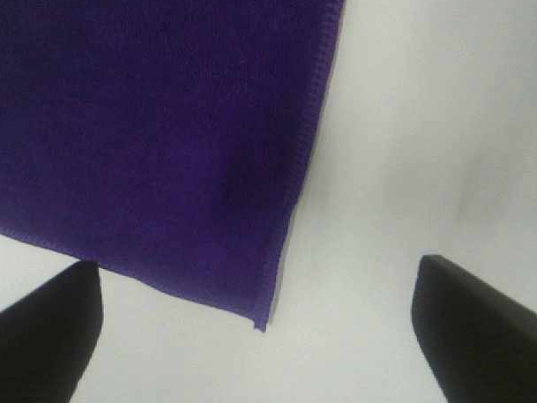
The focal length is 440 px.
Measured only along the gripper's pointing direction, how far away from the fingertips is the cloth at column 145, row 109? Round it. Around 7 centimeters to go.
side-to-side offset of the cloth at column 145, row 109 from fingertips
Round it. Roughly 4 centimeters left.
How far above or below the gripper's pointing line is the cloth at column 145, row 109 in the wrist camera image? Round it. Offset is 3 centimeters up.
